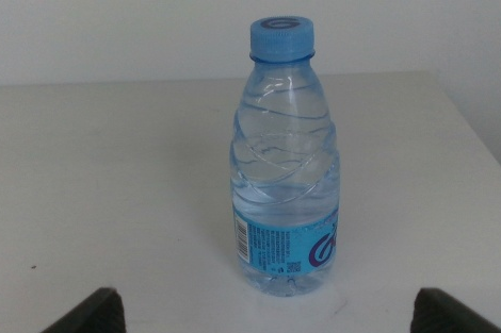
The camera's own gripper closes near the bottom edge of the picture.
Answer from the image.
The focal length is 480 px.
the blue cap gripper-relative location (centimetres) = 1.1 to the right, 6.2 up and 13.4 forward
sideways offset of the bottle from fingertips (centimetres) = 1.4 to the right
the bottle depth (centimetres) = 25.1
